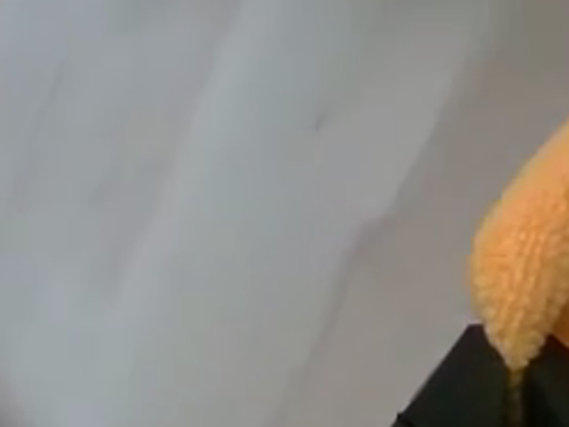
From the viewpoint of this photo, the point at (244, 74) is 10 in away.
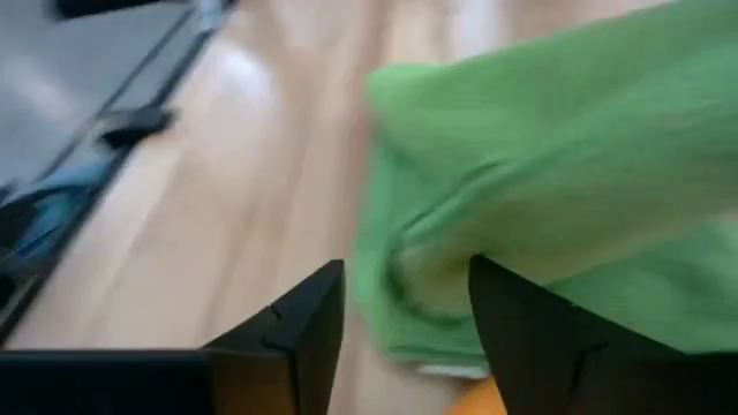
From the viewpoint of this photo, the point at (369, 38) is 12 in away.
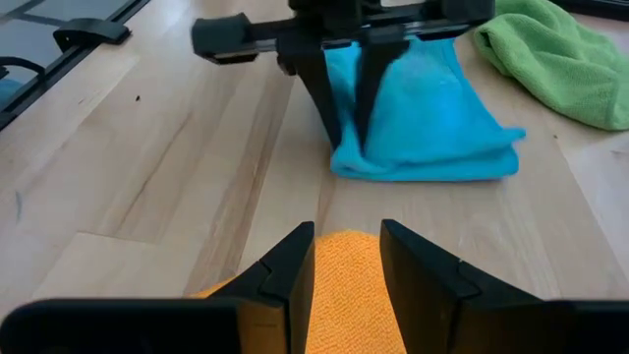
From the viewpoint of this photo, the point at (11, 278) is 6 in away.
